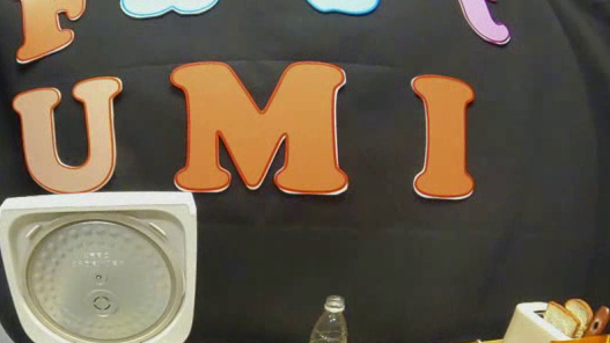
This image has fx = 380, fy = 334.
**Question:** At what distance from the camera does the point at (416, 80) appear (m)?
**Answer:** 0.755

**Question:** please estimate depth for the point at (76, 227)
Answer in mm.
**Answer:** 347

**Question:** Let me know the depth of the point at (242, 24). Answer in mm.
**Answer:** 750

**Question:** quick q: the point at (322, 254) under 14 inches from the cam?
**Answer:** no

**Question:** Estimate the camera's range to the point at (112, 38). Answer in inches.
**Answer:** 29.2

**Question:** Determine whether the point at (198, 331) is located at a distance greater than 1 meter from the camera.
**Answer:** no

